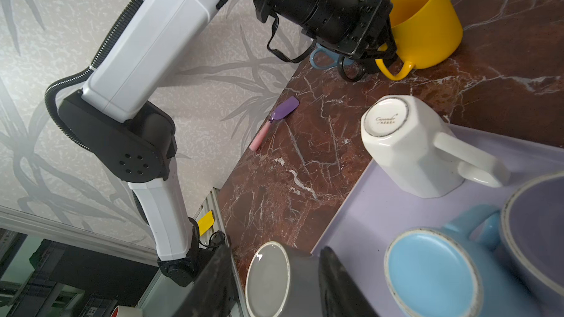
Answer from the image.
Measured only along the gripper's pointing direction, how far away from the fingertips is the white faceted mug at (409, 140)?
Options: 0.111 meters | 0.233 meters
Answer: 0.111 meters
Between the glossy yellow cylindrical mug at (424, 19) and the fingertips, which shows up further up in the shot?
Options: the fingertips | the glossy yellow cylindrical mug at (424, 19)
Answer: the glossy yellow cylindrical mug at (424, 19)
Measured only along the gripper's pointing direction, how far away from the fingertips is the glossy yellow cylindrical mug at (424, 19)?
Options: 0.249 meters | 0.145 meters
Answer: 0.249 meters
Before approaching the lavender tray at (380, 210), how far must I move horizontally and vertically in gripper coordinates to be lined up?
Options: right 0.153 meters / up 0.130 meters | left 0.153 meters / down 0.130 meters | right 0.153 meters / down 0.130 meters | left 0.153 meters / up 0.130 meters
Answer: right 0.153 meters / down 0.130 meters
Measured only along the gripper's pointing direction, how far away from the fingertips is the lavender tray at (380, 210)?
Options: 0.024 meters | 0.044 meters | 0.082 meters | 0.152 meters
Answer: 0.152 meters
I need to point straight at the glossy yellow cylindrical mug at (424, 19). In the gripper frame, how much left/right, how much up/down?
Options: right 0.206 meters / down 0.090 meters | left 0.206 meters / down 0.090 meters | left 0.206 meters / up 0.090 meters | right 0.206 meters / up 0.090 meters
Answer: right 0.206 meters / up 0.090 meters
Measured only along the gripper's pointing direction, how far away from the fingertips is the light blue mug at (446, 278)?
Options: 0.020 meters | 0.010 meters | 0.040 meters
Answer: 0.020 meters
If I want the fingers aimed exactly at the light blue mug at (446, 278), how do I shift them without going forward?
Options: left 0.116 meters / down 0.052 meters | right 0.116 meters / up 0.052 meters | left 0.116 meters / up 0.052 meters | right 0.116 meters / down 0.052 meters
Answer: right 0.116 meters / down 0.052 meters
